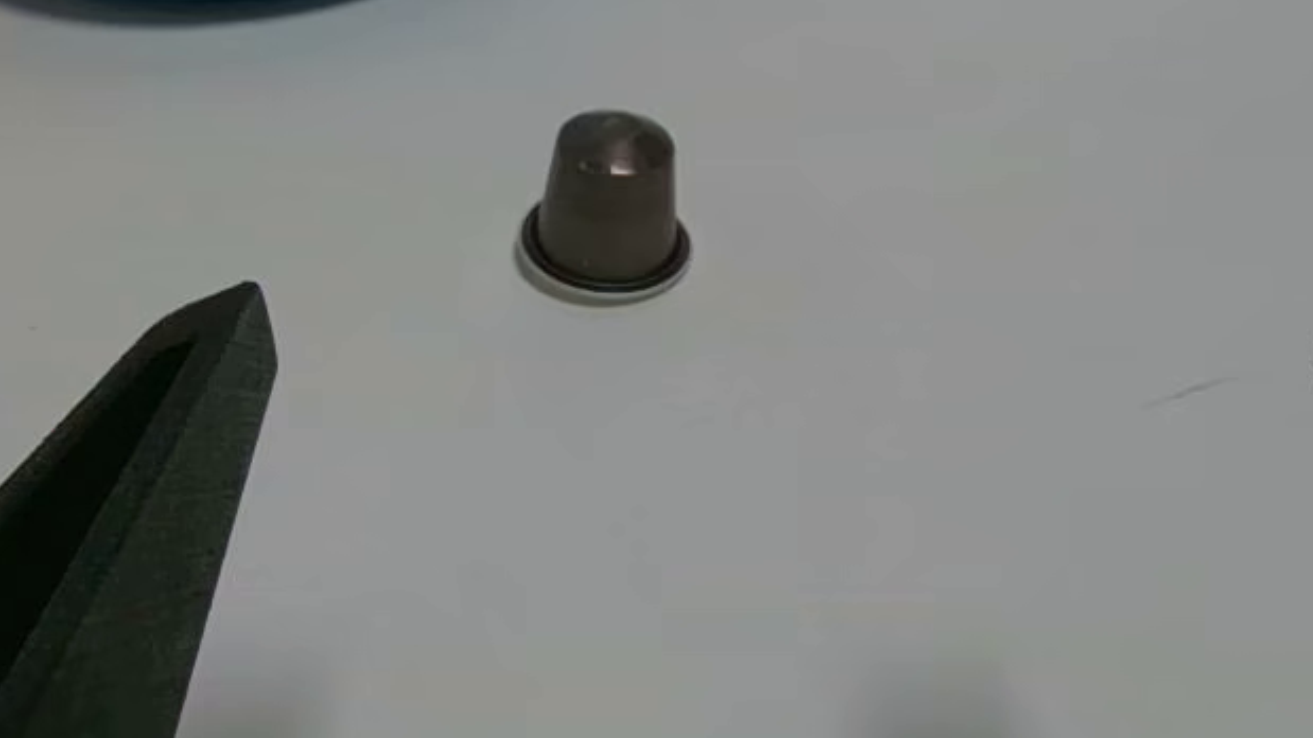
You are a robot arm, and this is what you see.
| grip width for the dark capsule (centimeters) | 3 |
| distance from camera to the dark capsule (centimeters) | 27 |
